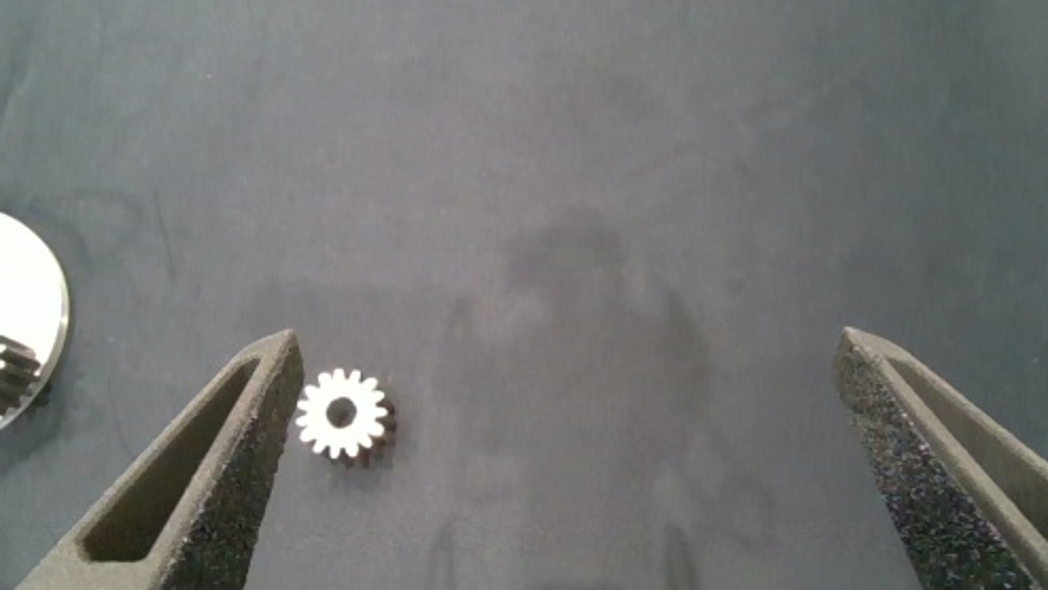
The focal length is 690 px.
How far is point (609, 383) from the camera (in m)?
0.343
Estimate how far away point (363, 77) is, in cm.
39.5
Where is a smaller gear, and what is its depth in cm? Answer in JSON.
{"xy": [346, 421], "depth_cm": 33.0}
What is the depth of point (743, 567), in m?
0.317
